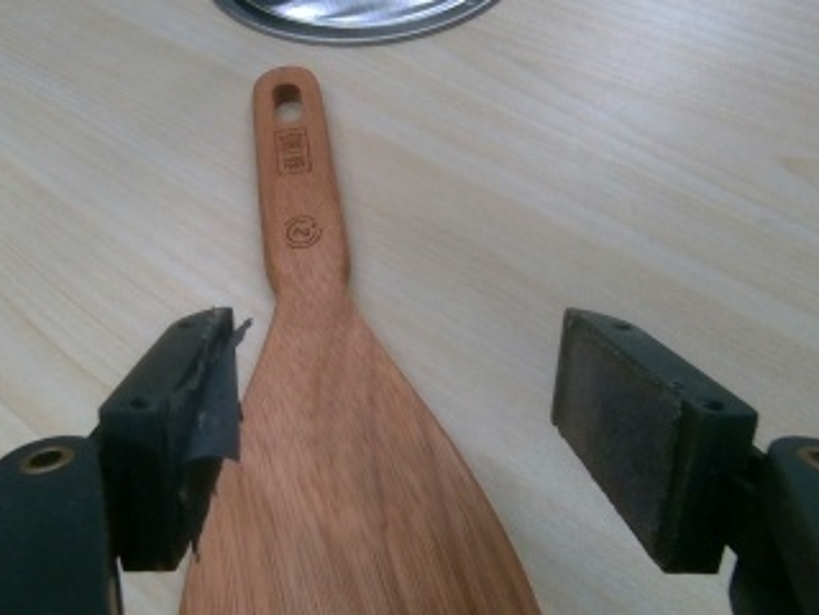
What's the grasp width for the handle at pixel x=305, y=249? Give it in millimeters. about 23 millimeters
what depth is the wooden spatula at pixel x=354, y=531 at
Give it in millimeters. about 124 millimeters
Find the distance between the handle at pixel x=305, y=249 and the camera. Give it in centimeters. about 15.8 centimeters
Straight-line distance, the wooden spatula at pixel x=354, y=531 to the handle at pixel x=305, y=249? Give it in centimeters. about 7.6 centimeters
